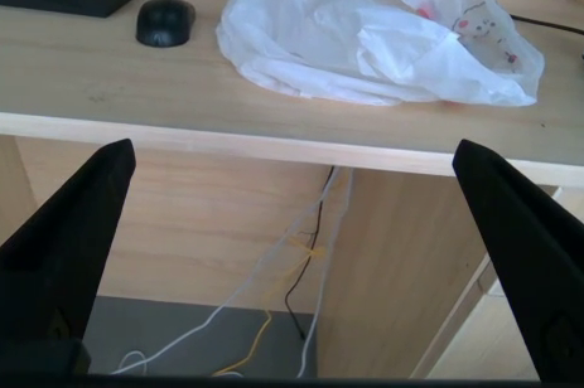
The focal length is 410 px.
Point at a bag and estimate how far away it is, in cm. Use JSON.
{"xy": [370, 22], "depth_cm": 24.4}
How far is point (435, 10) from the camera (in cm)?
41.9
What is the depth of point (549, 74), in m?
0.37
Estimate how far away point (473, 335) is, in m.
0.38
